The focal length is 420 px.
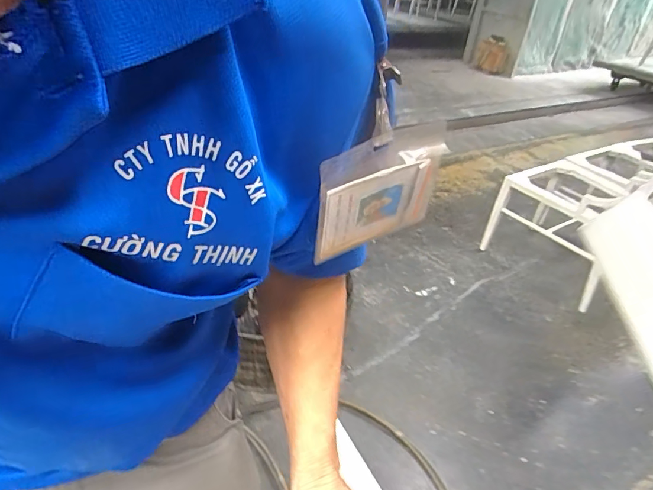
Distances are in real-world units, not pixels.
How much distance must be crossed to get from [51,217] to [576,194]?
90.79 inches

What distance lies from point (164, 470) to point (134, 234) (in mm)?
365

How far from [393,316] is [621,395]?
33.76 inches

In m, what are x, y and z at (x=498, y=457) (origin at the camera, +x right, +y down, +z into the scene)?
(0.523, 0.645, 1.282)

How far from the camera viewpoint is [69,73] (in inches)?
5.46

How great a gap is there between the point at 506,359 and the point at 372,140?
1570mm

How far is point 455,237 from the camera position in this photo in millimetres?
2262

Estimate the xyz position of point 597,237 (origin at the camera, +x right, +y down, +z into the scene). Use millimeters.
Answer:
(147, -4, 229)

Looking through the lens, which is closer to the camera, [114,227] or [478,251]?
[114,227]

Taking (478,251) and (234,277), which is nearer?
(234,277)

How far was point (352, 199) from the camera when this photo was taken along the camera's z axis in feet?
0.86

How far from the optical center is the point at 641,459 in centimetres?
132.3

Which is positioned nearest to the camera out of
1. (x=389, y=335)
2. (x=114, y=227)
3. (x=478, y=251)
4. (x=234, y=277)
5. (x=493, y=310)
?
(x=114, y=227)

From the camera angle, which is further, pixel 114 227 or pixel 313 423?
pixel 313 423

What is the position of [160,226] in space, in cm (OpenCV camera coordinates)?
(-7.3, -0.8, 18.6)

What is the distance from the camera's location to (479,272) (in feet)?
6.66

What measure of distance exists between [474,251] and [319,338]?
187.6 centimetres

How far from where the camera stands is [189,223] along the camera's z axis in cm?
19.5

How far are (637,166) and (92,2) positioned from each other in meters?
2.66

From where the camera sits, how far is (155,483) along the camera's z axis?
441mm

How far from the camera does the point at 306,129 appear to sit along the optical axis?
22.2cm

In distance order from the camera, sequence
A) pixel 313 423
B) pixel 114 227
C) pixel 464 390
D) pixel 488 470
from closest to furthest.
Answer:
pixel 114 227
pixel 313 423
pixel 488 470
pixel 464 390

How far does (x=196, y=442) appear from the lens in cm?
45.1
